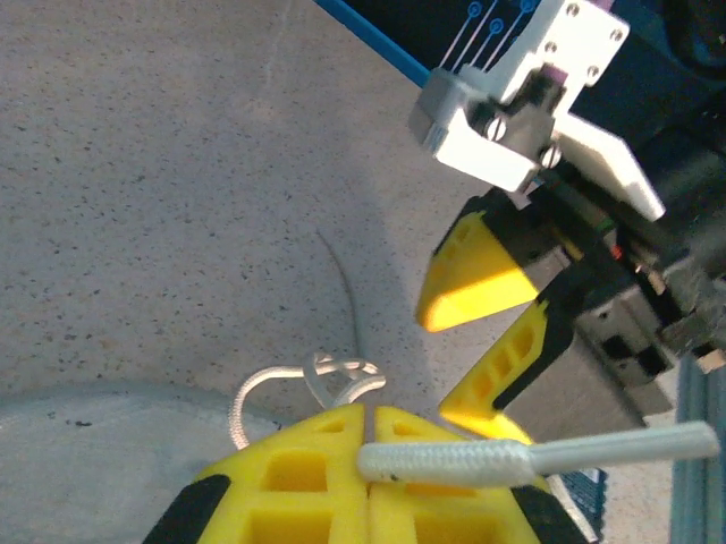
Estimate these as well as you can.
(1) Check: pixel column 134, row 170 nearer than 5.6 inches to camera? Format: JSON
Solution: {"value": false}
(2) What distance is pixel column 388, row 234 from the camera at in inches? Round it. Format: JSON
Solution: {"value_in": 14}
(3) Depth to pixel column 65, row 154, please. (in inches) Round it. Format: JSON
Solution: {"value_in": 11}
(4) Which is farther from the spot the photo was taken from, pixel column 219, row 161 or pixel column 108, row 391? Format: JSON
Solution: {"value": "pixel column 219, row 161"}
